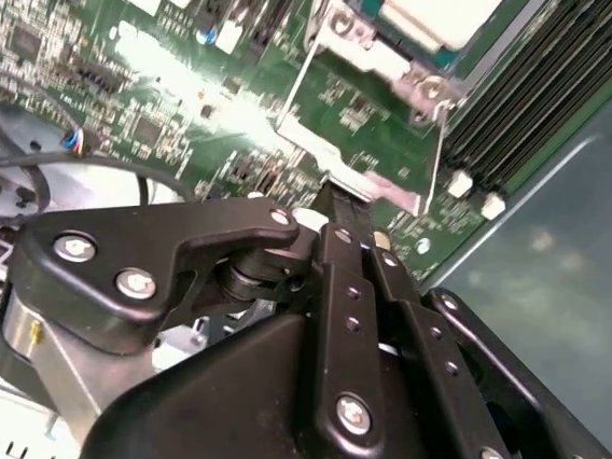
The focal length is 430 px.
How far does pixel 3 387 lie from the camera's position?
17.3cm

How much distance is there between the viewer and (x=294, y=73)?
18.3 cm

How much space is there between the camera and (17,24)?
17.6 centimetres

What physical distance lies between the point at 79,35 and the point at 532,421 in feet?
0.679

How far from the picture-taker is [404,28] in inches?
6.52

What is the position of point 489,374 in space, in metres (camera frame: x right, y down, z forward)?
(0.044, 0.035, 0.101)

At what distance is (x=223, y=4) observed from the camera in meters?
0.161

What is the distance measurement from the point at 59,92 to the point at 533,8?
0.659 ft

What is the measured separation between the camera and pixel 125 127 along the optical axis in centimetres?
19.8

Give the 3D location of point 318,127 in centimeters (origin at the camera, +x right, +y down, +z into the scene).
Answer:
(0.6, -4.6, 19.4)

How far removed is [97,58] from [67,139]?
3.7cm

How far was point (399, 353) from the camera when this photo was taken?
0.305ft

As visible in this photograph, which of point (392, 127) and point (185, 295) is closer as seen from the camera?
point (185, 295)

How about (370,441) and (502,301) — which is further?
(502,301)

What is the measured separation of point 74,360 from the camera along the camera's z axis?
66 millimetres

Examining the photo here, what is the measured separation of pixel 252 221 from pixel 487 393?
7.1cm

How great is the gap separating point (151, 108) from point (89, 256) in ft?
0.458

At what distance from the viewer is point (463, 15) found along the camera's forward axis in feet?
0.530

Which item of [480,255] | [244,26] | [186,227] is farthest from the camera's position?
[480,255]

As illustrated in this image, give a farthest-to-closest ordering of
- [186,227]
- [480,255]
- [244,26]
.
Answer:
[480,255] → [244,26] → [186,227]

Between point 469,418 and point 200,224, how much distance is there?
65 mm

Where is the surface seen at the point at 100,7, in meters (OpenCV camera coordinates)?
(-0.082, -0.089, 0.172)

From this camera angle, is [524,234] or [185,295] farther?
[524,234]
